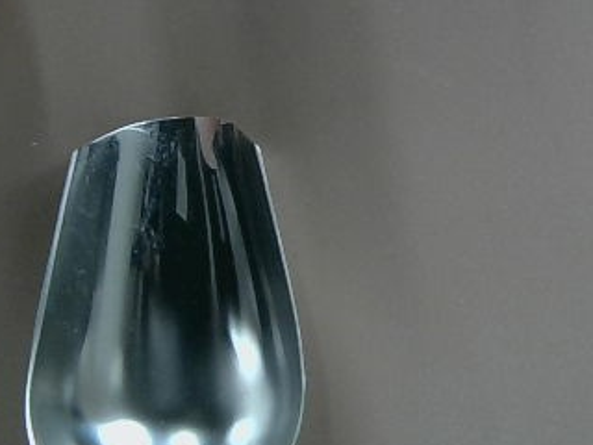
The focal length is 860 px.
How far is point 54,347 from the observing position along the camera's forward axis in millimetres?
320

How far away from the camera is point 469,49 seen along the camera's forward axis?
32.2 cm

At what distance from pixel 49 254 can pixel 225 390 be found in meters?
0.09

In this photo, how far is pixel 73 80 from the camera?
0.34 m

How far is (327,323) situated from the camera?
1.116ft

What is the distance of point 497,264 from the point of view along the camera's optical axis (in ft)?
1.08

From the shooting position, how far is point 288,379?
12.46 inches

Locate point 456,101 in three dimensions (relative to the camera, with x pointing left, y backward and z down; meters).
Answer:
(-0.062, -0.325, -0.047)

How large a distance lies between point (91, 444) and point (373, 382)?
10.5cm

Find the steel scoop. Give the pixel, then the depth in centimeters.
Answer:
(167, 329), 31.6 centimeters

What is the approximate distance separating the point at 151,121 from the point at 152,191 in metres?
0.03

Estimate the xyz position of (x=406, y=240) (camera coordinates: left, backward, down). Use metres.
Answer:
(-0.043, -0.332, 0.007)

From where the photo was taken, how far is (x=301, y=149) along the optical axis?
33.5cm

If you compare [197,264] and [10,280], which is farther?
[10,280]

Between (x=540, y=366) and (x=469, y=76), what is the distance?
0.379ft

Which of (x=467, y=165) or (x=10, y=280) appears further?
(x=10, y=280)

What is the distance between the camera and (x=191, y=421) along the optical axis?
1.026 feet
